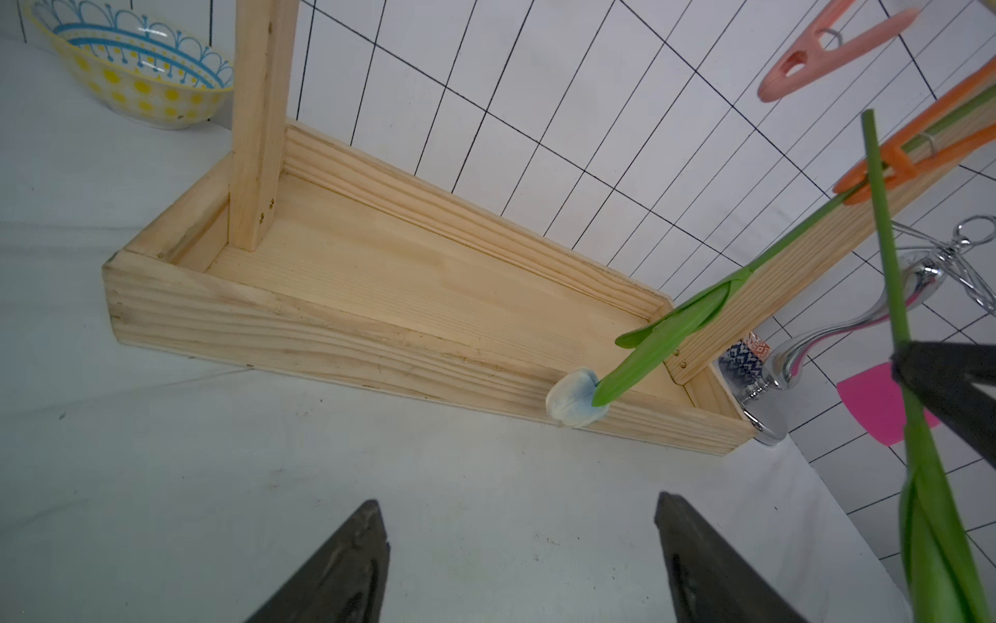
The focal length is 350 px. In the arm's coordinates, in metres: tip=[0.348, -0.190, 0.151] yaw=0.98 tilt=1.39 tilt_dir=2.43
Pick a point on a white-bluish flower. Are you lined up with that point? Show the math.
White-bluish flower: at (573, 404)
Where the gripper would land if it went straight down: below the image
Offset right in the image: about 0.093 m
Offset up in the image: about 0.111 m
Image right, in the arm's axes = (cos(yaw), sin(yaw)) = (cos(0.98), sin(0.98)) = (0.557, 0.830)
Image up, in the arm's axes = (-sin(yaw), cos(yaw)) = (-0.830, 0.557)
Move = offset right * image right + offset up * image up = 0.093 * (0.557, 0.830) + 0.111 * (-0.830, 0.557) = (-0.040, 0.139) m
New position = tip + move = (0.348, -0.190) + (-0.040, 0.139) = (0.308, -0.051) m
Distance to move = sqrt((-0.040)^2 + 0.139^2) = 0.145 m
Lined up (within 0.02 m)? 0.145 >= 0.02, so no
